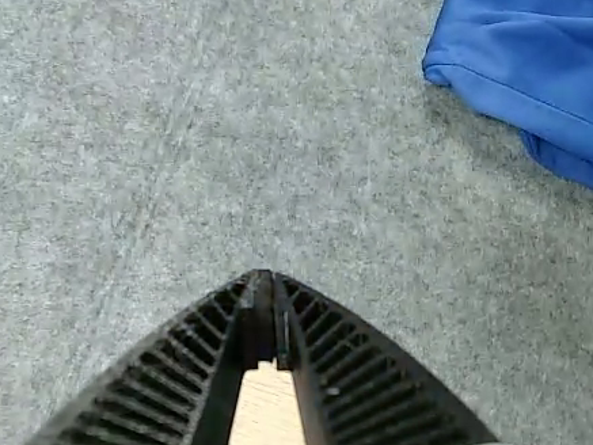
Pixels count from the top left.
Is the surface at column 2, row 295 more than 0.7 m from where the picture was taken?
no
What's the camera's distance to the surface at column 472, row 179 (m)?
0.300 m
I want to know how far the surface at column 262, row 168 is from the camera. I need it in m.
0.305 m
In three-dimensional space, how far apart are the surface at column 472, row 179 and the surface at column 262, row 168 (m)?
0.103 m
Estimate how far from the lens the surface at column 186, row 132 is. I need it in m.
0.311 m
